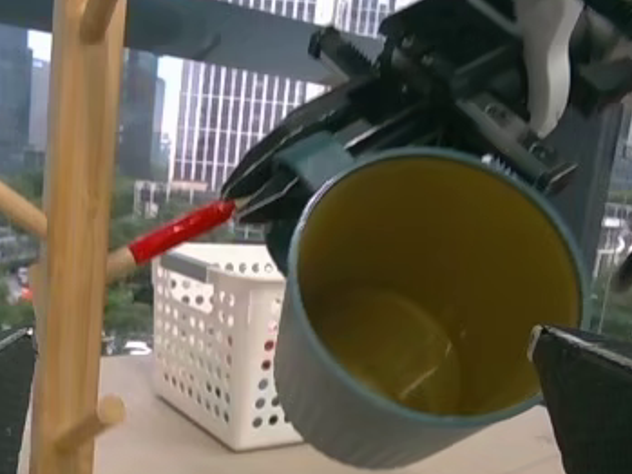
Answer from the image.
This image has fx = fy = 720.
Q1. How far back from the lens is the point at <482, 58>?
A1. about 23.9cm

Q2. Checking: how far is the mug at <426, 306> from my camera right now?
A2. about 23.3cm

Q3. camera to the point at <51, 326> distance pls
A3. about 22.5cm

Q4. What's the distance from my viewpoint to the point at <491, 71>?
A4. about 24.1cm

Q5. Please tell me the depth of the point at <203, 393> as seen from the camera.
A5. about 56.0cm

